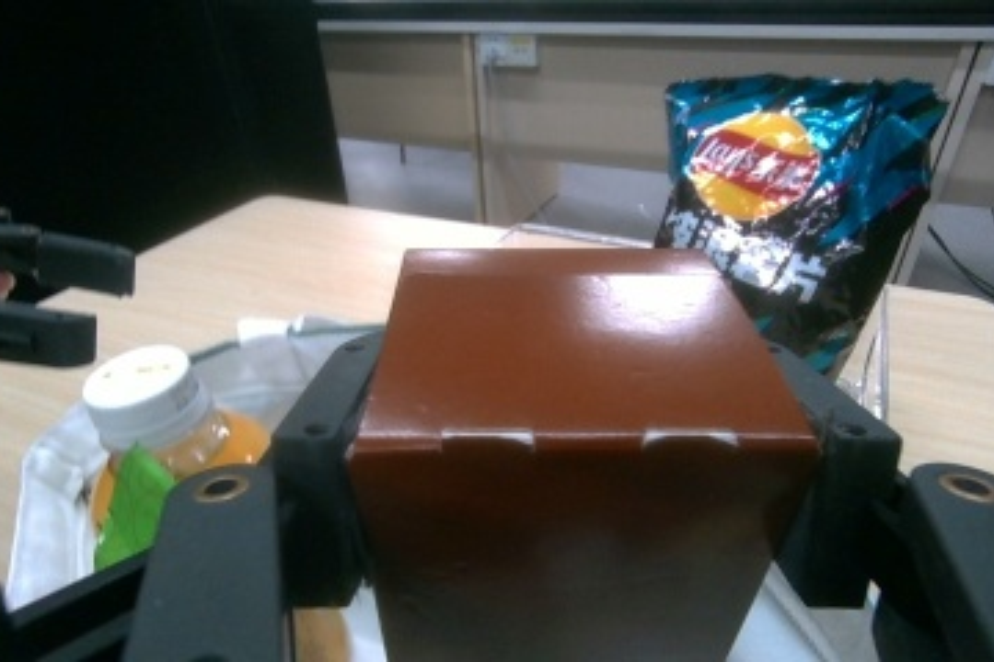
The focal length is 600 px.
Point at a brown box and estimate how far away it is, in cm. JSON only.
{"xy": [583, 456], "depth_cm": 6.8}
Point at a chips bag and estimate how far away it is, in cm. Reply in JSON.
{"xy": [799, 150], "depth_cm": 29.4}
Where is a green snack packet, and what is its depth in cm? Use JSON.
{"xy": [144, 484], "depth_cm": 16.1}
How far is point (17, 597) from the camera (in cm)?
19.4
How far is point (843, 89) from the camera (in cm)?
28.5
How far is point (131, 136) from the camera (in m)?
1.316
